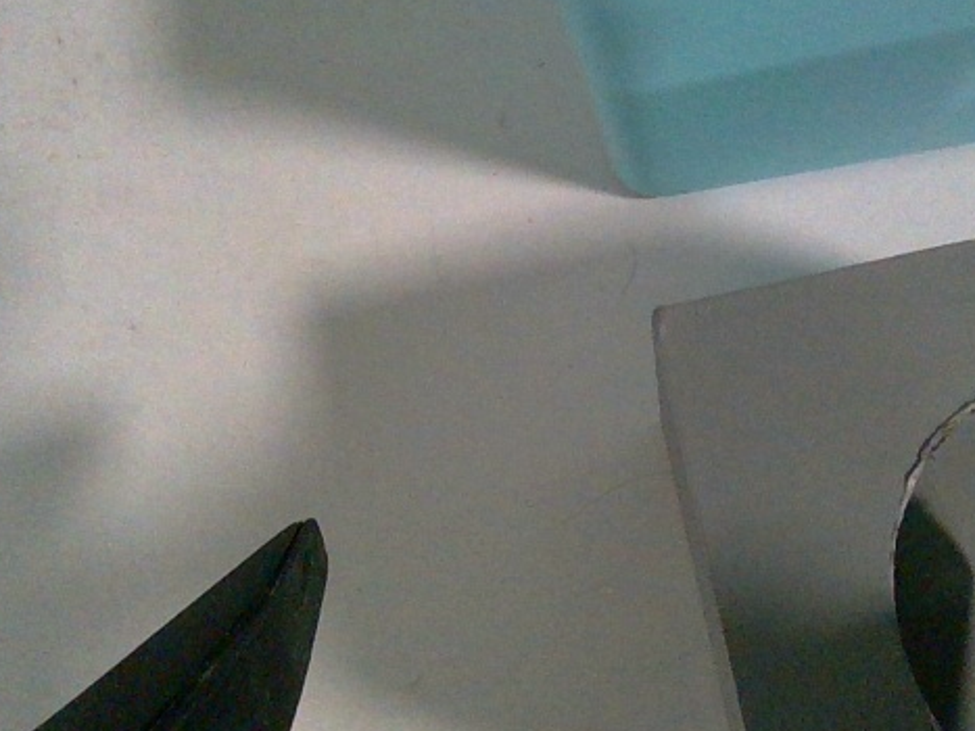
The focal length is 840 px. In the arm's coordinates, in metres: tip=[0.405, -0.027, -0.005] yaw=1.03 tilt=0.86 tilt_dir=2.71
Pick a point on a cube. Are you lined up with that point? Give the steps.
Cube: at (800, 447)
Going straight down, the gripper lands at: (648, 576)
Gap right in the picture ≈ 0.019 m
Gap up in the picture ≈ 0.010 m
Picture right, in the arm's axes = (cos(yaw), sin(yaw)) = (cos(1.03), sin(1.03)) = (0.515, 0.857)
Picture up, in the arm's axes = (-sin(yaw), cos(yaw)) = (-0.857, 0.515)
Move = gap right · picture right + gap up · picture up = 0.019 · (0.515, 0.857) + 0.010 · (-0.857, 0.515) = (0.001, 0.021) m
Goal = tip + move = (0.405, -0.027) + (0.001, 0.021) = (0.406, -0.006) m
Length of the move = √(0.001² + 0.021²) = 0.021 m
Lined up (within 0.02 m)? 0.021 ≥ 0.02, so no
